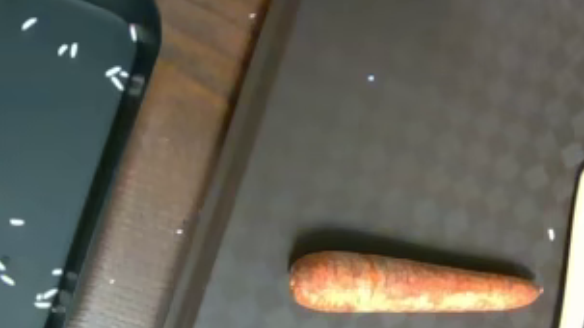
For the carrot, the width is 1 in.
